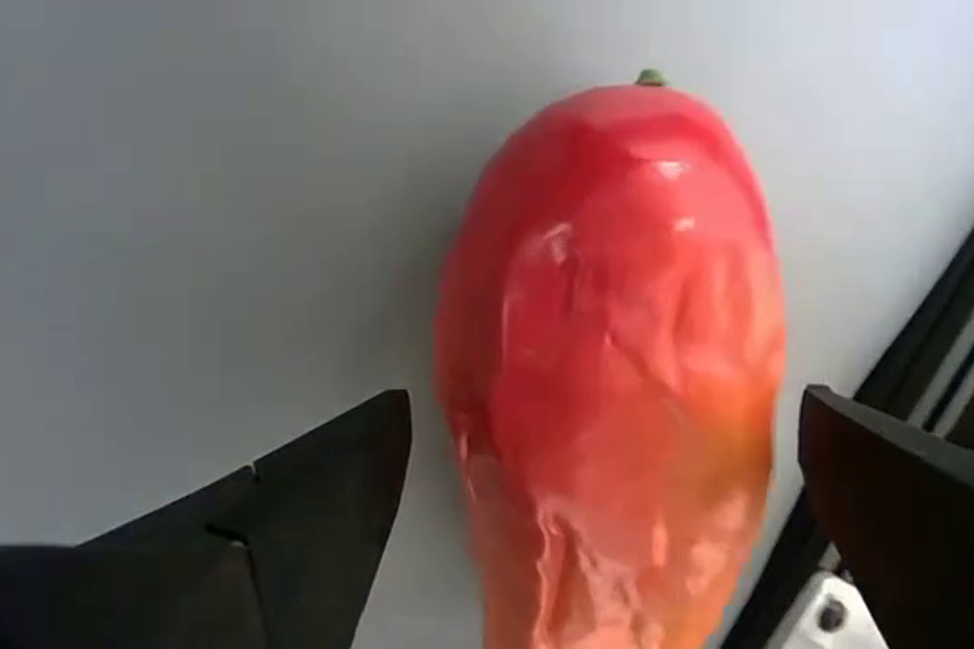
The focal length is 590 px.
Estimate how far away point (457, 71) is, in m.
0.114
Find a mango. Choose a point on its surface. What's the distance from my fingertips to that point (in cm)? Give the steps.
Where the fingertips would meet: at (615, 422), depth ≈ 10.9 cm
Mango: at (608, 343), depth ≈ 8.3 cm
Ahead = object depth - fingertip depth = 8.3 - 10.9 = -2.6 cm
Right of the fingertips ≈ -0.3 cm
Down from the fingertips ≈ -1.5 cm
Total distance = √(ahead² + right² + down²) = √((-2.6)² + (-0.3)² + (-1.5)²) = 3.0 cm
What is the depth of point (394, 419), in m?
0.096
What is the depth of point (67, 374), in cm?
10.1
